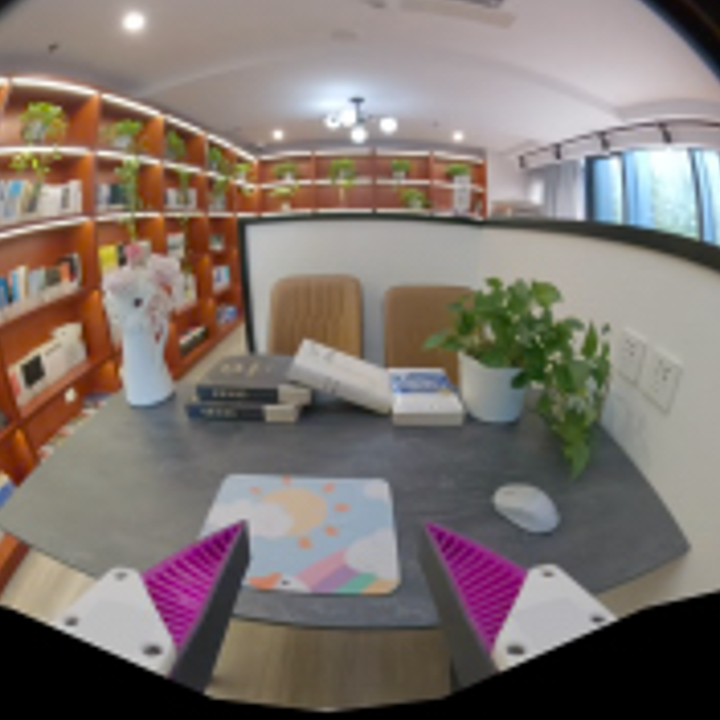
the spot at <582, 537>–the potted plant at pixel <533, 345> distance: 12.8 in.
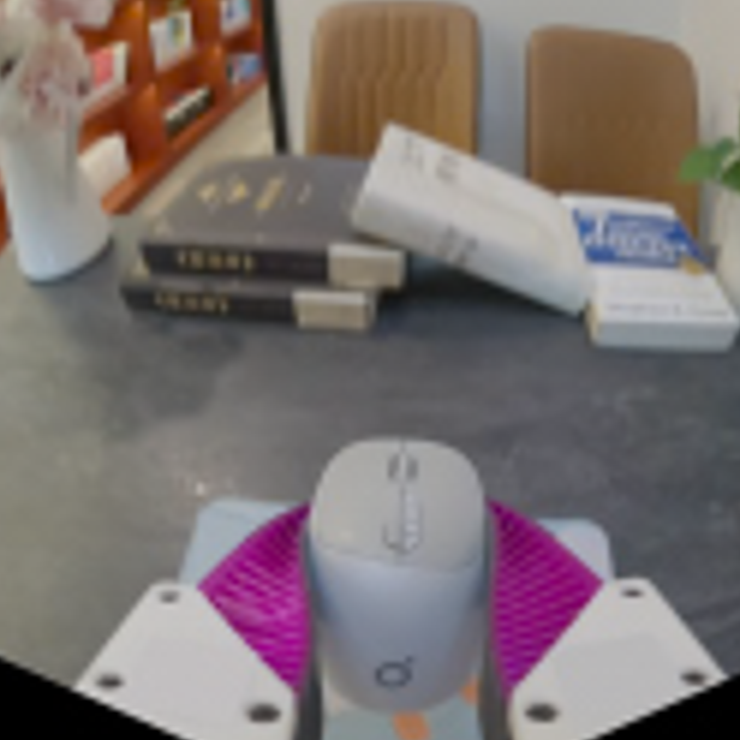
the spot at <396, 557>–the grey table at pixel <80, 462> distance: 12.7 in.
